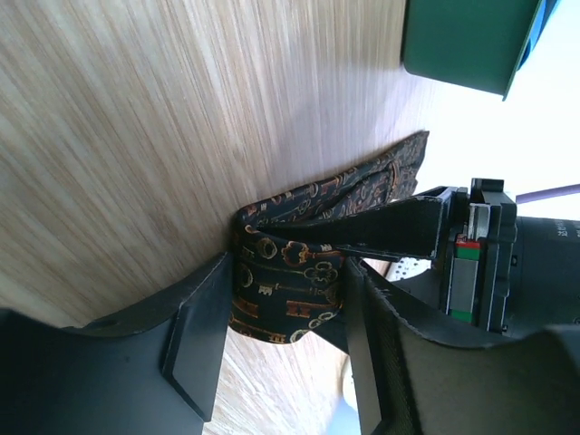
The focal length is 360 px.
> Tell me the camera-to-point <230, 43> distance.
11.4 centimeters.
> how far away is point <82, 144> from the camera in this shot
8.2 centimeters.
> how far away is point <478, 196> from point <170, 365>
15.2 centimeters.
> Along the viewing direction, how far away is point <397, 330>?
7.3 centimeters.
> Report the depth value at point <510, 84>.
24.7 centimeters.
